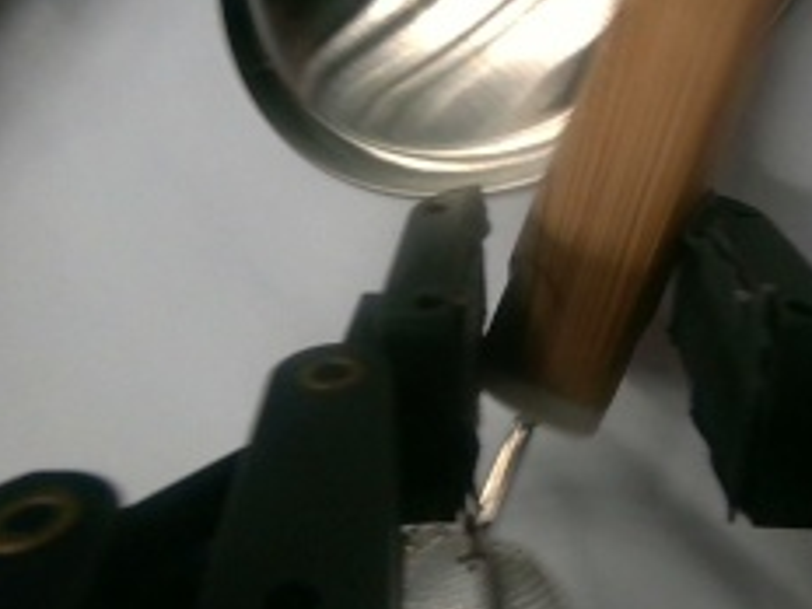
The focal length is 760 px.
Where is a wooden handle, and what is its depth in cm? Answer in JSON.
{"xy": [659, 96], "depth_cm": 8.6}
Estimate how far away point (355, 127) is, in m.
0.152
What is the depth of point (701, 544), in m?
0.109
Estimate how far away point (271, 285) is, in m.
0.160
